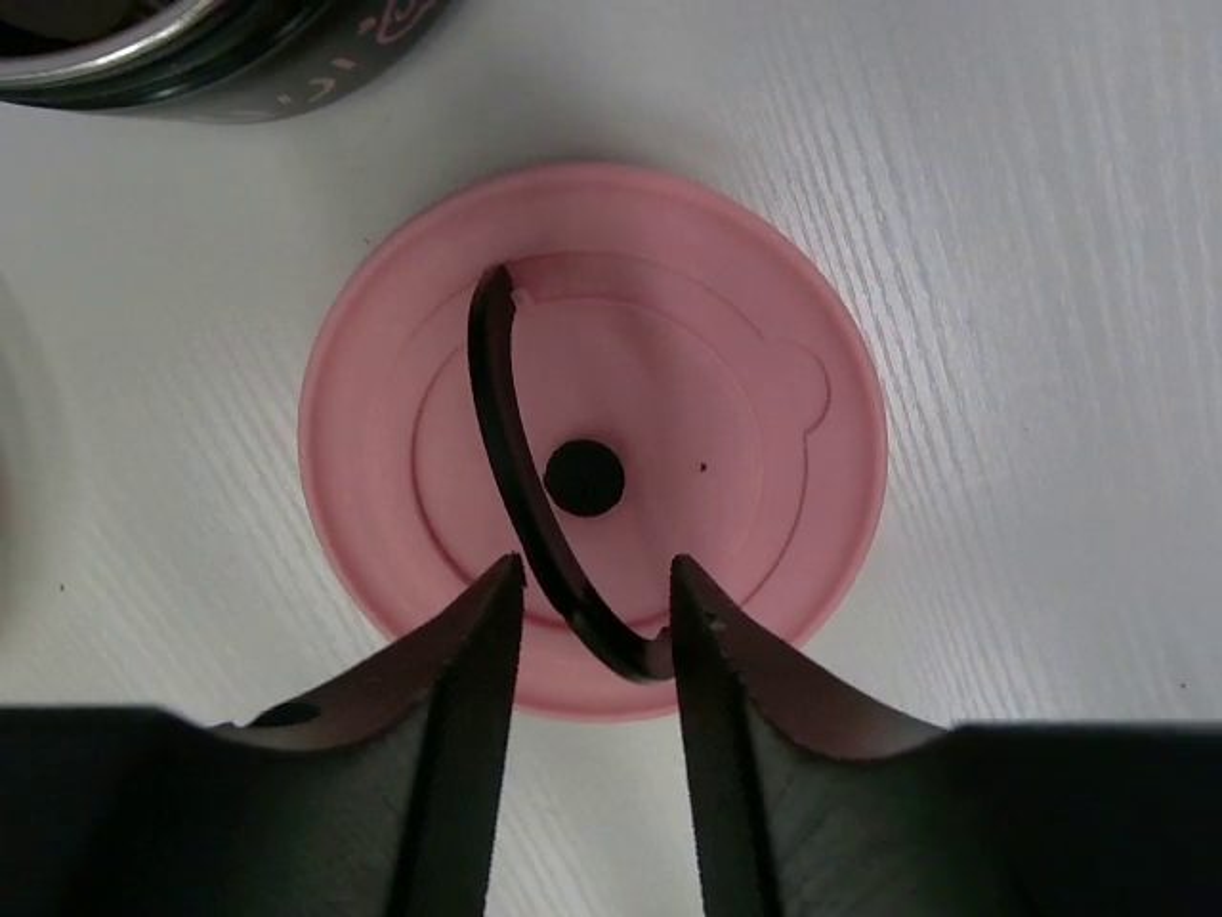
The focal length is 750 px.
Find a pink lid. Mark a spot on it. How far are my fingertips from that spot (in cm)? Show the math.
Where the fingertips would meet: pixel (592, 566), depth ≈ 14.9 cm
Pink lid: pixel (680, 339), depth ≈ 14.8 cm
Ahead = object depth − fingertip depth = 14.8 − 14.9 = -0.1 cm
Right of the fingertips ≈ 1.7 cm
Down from the fingertips ≈ -4.5 cm
Straight-line distance = √(ahead² + right² + down²) = √((-0.1)² + 1.7² + (-4.5)²) = 4.8 cm
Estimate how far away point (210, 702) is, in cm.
20.4
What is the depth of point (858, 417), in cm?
15.0
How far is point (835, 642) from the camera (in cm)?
18.5
